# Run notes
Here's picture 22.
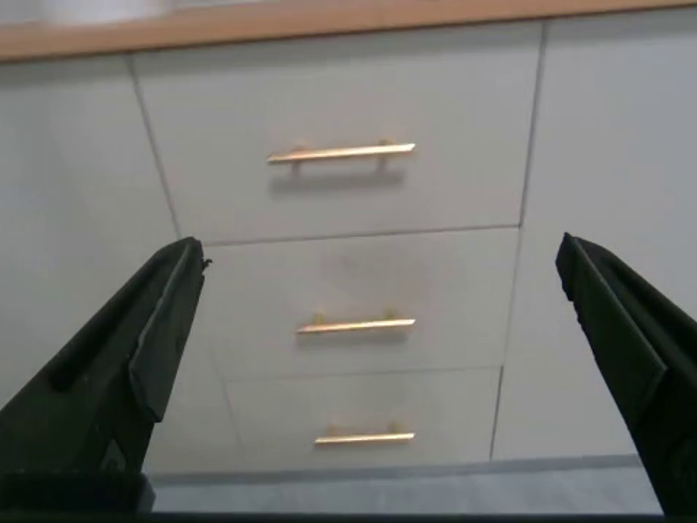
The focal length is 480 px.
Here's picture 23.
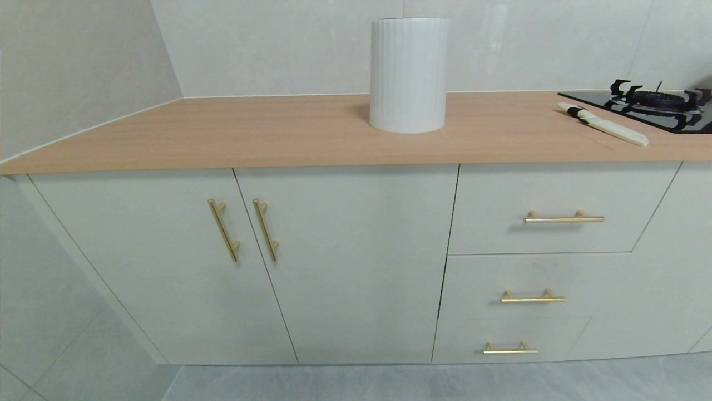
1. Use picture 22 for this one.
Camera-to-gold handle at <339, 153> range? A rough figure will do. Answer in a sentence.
From where the picture was taken, the gold handle at <339, 153> is about 53 centimetres away.
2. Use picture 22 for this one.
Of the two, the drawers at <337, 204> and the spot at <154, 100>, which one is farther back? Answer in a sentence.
Of the drawers at <337, 204> and the spot at <154, 100>, the more remote from the camera is the drawers at <337, 204>.
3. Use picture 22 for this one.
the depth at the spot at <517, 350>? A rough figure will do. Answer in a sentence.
The range from the camera to the spot at <517, 350> is 73 centimetres.
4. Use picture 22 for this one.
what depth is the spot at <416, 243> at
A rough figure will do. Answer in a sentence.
Measured from the camera, the spot at <416, 243> is 62 centimetres away.
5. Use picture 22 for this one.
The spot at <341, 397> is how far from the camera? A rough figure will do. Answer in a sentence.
The picture puts the spot at <341, 397> at a depth of 78 centimetres.
